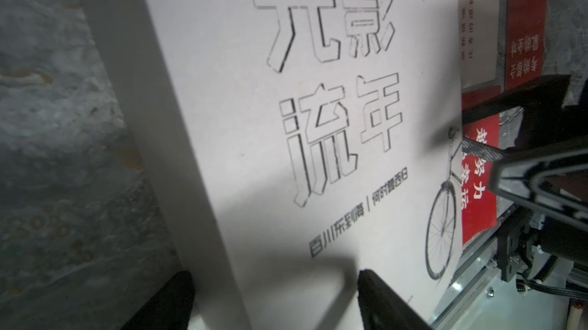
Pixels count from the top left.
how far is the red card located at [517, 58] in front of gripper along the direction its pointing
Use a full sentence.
For the fingertips to be even with the red card located at [517, 58], the arm must advance 20.0 cm.
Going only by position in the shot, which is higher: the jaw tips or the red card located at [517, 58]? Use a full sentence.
In the shot, the red card located at [517, 58] appears higher than the jaw tips.
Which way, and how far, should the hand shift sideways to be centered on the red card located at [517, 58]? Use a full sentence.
Measured sideways from the fingers, the position of the red card located at [517, 58] is 26.1 cm to the right.
